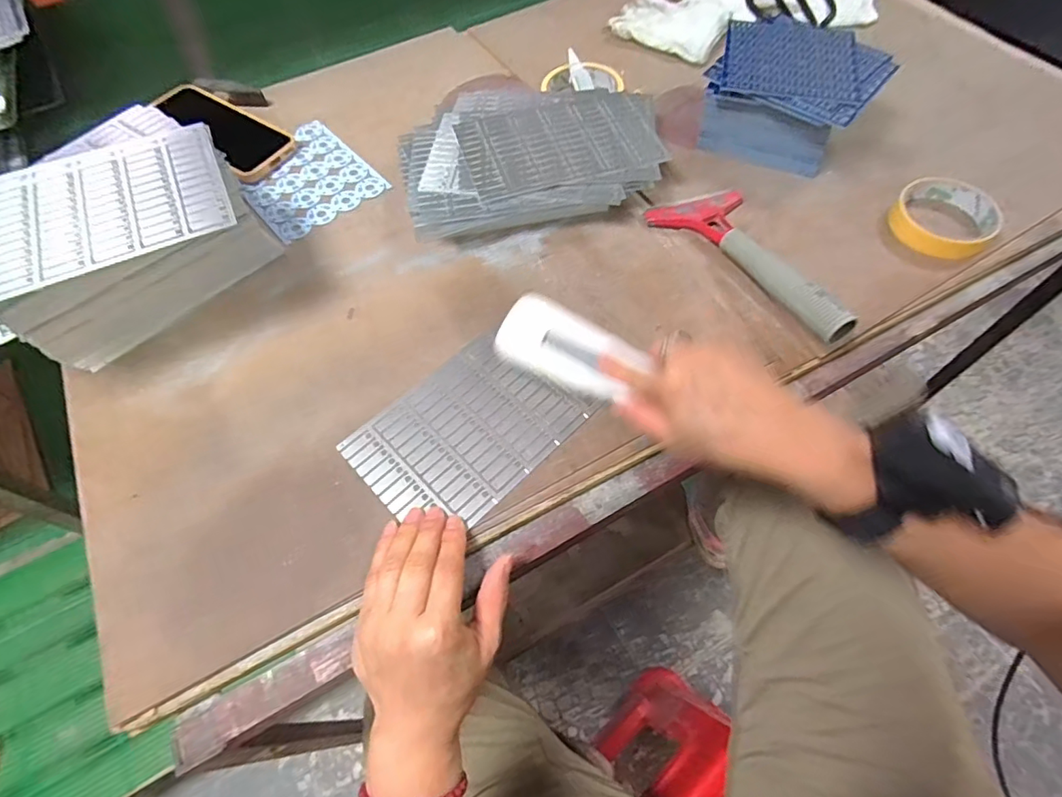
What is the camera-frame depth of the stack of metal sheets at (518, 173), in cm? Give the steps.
Opposite edges: (401, 175), (656, 127)
Physical span across the line of sight ≈ 26.8 cm
Span in the image = √((656 − 401)² + (175 − 127)²) = 259 px
Focal length ≈ 520 px
Distance = focal length × physical span ÷ span in the image = 520 × 26.8 ÷ 259 = 53.8 cm
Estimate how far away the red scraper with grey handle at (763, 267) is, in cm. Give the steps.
Opposite edges: (658, 206), (849, 333)
Physical span across the line of sight ≈ 20.3 cm
Span in the image = √((849 − 658)² + (333 − 206)²) = 229 px
Distance = focal length × physical span ÷ span in the image = 520 × 20.3 ÷ 229 = 46.1 cm
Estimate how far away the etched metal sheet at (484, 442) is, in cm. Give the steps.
Opposite edges: (389, 512), (543, 379)
Physical span across the line of sight ≈ 15.9 cm
Span in the image = √((543 − 389)² + (512 − 379)²) = 203 px
Distance = focal length × physical span ÷ span in the image = 520 × 15.9 ÷ 203 = 40.7 cm
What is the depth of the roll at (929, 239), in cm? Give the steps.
Opposite edges: (886, 218), (1002, 218)
Physical span across the line of sight ≈ 10.8 cm
Span in the image = 1002 − 886 = 116 px
Distance = focal length × physical span ÷ span in the image = 520 × 10.8 ÷ 116 = 48.4 cm
